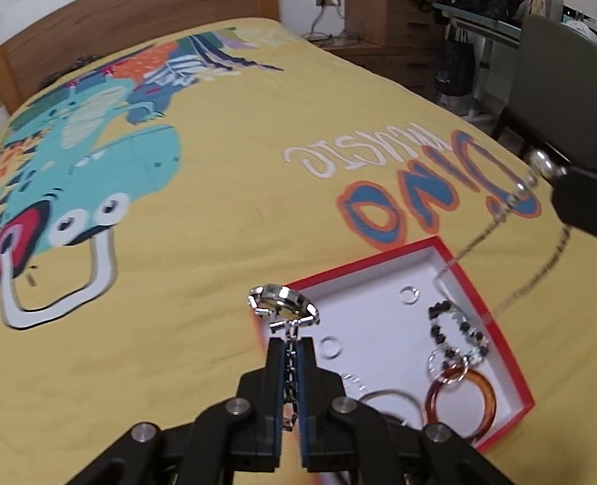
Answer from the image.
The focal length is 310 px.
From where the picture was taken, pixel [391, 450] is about 6 centimetres away.
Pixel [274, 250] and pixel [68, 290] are 28 centimetres apart.
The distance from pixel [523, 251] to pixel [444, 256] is 15 centimetres.
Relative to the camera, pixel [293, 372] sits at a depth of 10 centimetres.
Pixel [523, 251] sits 32 centimetres from the camera.
